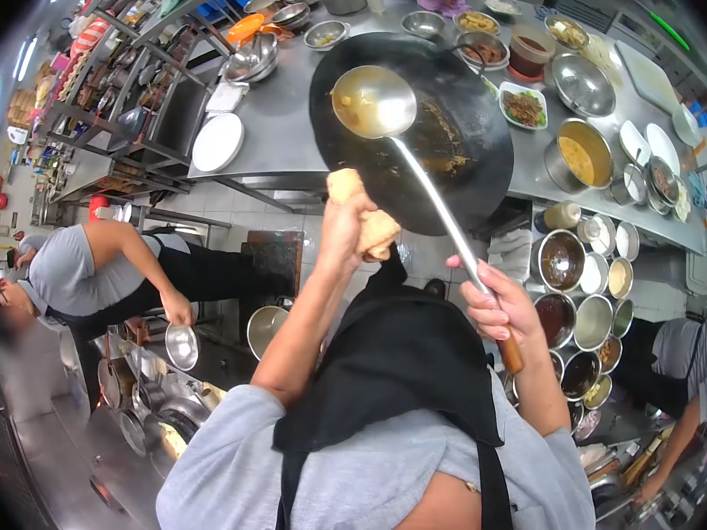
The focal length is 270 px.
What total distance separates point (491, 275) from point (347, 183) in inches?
9.18

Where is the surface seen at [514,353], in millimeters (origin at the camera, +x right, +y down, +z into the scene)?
(212, 115, 299)

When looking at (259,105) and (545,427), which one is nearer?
(545,427)

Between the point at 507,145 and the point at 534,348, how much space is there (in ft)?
1.499

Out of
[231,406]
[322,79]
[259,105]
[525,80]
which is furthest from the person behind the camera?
[259,105]

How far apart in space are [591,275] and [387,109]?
704 millimetres

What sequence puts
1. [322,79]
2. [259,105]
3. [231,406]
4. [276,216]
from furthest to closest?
[276,216], [259,105], [322,79], [231,406]

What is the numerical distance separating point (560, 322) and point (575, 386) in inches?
8.52

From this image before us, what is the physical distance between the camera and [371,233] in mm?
360

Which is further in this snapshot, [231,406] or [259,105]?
[259,105]

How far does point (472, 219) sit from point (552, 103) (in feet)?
1.825

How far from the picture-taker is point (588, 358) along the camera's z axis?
53.4 cm

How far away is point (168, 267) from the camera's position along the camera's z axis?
1.963 m

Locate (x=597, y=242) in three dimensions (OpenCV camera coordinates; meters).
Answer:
(0.697, -0.070, 0.540)

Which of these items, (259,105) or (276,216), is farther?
(276,216)

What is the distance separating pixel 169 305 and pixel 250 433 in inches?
28.44

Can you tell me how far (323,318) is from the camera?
38.1 centimetres

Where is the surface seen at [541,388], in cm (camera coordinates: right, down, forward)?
(27.5, 18.0, 29.7)

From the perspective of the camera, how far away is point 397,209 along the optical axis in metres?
0.496

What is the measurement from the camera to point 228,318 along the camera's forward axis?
6.243 ft

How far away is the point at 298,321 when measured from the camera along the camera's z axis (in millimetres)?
365

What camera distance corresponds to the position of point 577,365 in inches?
21.56

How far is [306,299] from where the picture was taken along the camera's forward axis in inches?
14.25
